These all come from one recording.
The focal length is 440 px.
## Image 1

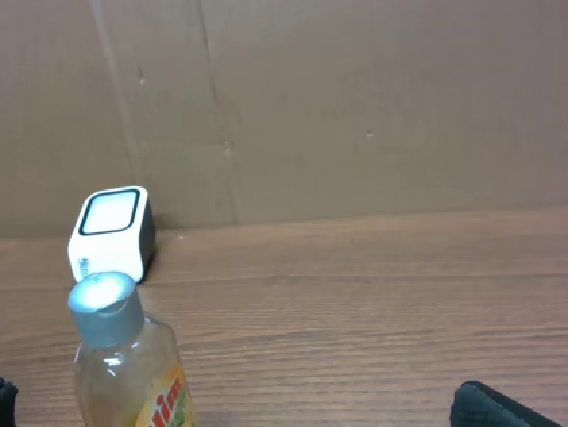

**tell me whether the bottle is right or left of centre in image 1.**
left

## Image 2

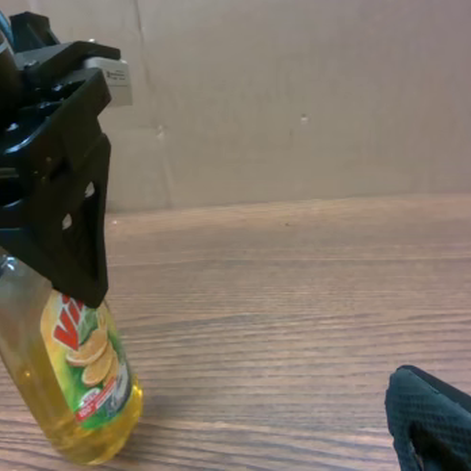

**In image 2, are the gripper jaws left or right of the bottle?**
right

